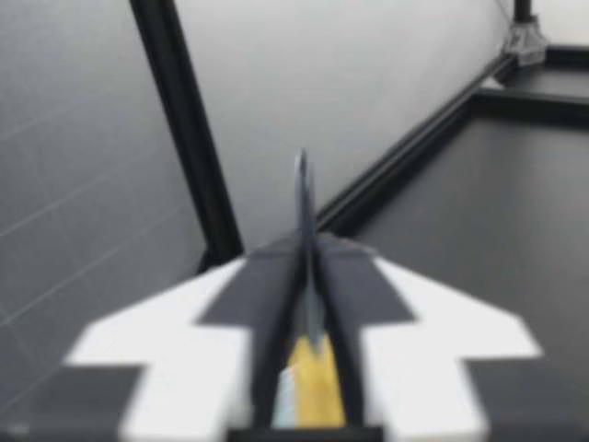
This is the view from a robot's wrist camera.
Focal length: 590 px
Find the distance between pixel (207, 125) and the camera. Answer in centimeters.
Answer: About 42.4 cm
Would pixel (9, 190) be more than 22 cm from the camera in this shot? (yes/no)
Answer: Yes
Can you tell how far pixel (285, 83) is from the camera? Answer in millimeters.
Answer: About 500 mm
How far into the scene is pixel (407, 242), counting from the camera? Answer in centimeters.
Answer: About 49.6 cm
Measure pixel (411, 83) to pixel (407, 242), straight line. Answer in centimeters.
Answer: About 22.5 cm
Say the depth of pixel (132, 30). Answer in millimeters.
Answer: About 392 mm
